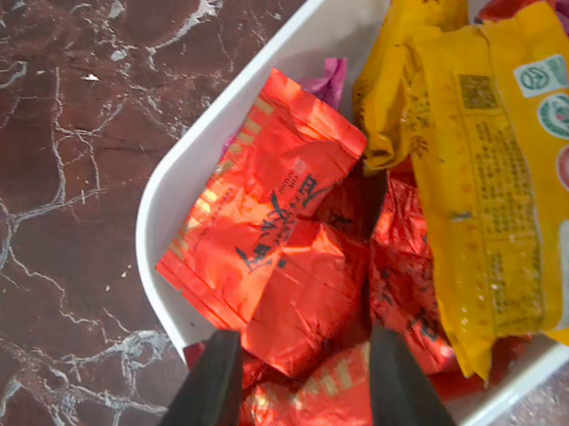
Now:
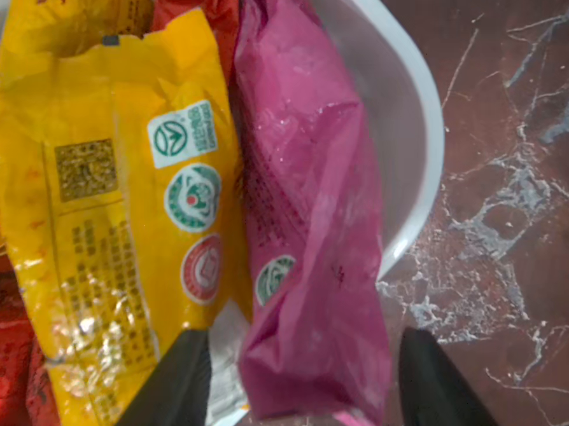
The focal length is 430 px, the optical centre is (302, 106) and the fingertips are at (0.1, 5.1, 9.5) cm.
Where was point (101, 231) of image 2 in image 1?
[493, 130]
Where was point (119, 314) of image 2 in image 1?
[511, 187]
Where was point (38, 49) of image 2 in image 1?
[431, 25]
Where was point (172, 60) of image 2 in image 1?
[523, 33]
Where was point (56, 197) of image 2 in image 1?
[462, 104]
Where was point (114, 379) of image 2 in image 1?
[502, 241]
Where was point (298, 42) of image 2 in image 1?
out of view
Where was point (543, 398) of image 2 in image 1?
out of view
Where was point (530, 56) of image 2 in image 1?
out of view
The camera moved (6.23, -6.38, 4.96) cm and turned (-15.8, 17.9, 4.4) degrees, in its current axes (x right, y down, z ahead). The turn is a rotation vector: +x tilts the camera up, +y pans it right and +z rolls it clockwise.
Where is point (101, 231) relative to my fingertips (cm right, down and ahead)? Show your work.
Match in image 1: (493, 130)
Lens distortion: small
With the camera's turn undone = (493, 130) rotated by (15.8, -17.9, -4.4) degrees = (347, 3)
Parallax in x = 347 − 101 = 246 px
Pixels from centre = 347 − 302 = 45 px
Depth = (focal length × move right − pixels from centre × move ahead) ÷ parallax = (430 × 6.23 − 45 × 4.96) ÷ 246 = (2678.9 − 223.2) ÷ 246 = 2455.7 ÷ 246 = 10.0 cm
Right of the camera ≈ -4.7 cm
Down from the camera ≈ 2.7 cm
Offset = (right, down, depth) − fingertips = (-4.7, 2.7, 10.0) − (0.1, 5.1, 9.5) = (-4.8, -2.4, 0.5) cm
Between the fingers? no
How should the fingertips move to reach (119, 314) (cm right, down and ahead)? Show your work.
Match in image 1: (511, 187)
Lens distortion: small
With the camera's turn undone = (511, 187) rotated by (15.8, -17.9, -4.4) degrees = (362, 55)
Parallax in y = 55 − 314 = -259 px
Pixels from centre = 55 − 106 = -51 px
Depth = (focal length × move down − pixels from centre × move ahead) ÷ parallax = (430 × (-6.38) − (-51) × 4.96) ÷ (-259) = (-2743.4 − (-252.96)) ÷ (-259) = -2490.44 ÷ (-259) = 9.6 cm
Right of the camera ≈ -4.1 cm
Down from the camera ≈ 4.3 cm
Offset = (right, down, depth) − fingertips = (-4.1, 4.3, 9.6) − (0.1, 5.1, 9.5) = (-4.2, -0.8, 0.1) cm
Between the fingers? maybe
